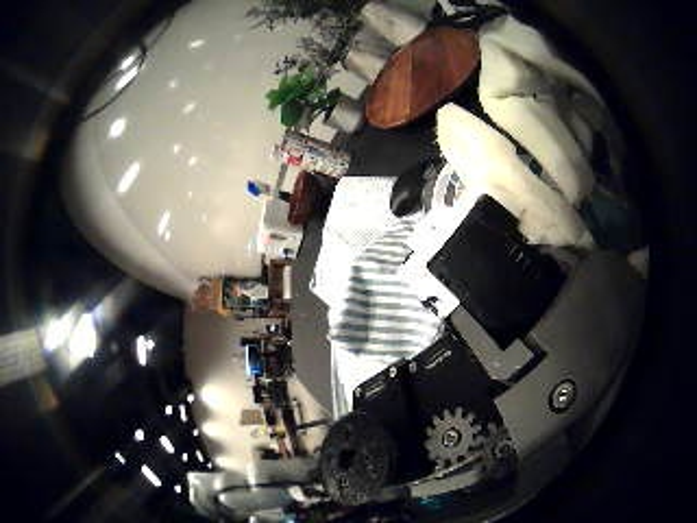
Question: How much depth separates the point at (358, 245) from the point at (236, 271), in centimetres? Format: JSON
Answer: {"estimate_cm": 163.0}

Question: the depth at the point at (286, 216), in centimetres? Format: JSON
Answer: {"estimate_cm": 70.8}

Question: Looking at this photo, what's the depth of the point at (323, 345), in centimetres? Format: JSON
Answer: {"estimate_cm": 40.5}

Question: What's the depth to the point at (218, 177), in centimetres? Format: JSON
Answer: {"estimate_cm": 68.1}

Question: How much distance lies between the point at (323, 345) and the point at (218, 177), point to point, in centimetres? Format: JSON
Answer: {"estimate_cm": 95.1}

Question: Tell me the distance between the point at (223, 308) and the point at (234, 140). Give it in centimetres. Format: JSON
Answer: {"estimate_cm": 225.1}

